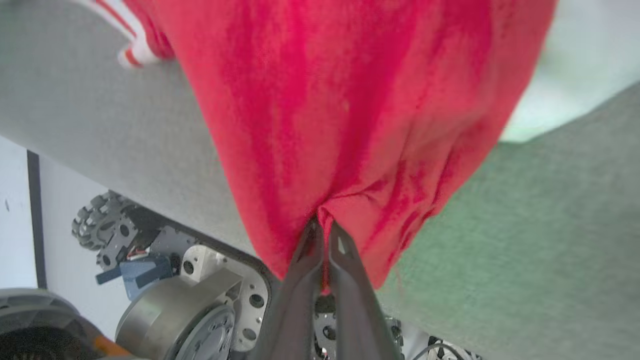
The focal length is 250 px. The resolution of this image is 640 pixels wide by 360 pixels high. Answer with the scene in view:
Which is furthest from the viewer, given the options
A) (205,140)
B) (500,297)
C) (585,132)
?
(205,140)

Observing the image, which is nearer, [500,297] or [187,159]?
[500,297]

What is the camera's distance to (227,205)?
0.462 ft

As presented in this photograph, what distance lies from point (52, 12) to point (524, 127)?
0.921ft

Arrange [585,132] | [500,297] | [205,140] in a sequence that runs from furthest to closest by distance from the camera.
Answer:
1. [205,140]
2. [500,297]
3. [585,132]

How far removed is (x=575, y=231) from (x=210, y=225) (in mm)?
171

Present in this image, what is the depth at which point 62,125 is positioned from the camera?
184 millimetres

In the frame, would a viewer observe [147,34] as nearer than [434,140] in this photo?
No

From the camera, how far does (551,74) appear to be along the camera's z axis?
74mm

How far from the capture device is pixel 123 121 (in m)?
0.156

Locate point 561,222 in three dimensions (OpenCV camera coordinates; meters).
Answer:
(0.088, 0.016, 0.085)

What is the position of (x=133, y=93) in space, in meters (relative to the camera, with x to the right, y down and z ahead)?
(-0.111, -0.052, 0.145)

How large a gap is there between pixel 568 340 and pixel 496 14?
13.0 cm

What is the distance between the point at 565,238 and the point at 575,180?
0.072 feet

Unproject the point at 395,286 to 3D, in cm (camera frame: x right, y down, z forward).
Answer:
(3.7, 5.2, 11.8)

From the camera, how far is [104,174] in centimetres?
17.4

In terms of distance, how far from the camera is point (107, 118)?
16.1 cm

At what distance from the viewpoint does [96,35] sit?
14.4 cm

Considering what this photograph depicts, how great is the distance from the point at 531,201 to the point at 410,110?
0.056 metres

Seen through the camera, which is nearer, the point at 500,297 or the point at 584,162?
the point at 584,162

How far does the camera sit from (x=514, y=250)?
0.308ft

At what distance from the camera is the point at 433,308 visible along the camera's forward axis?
114mm

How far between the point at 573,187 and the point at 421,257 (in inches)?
2.36
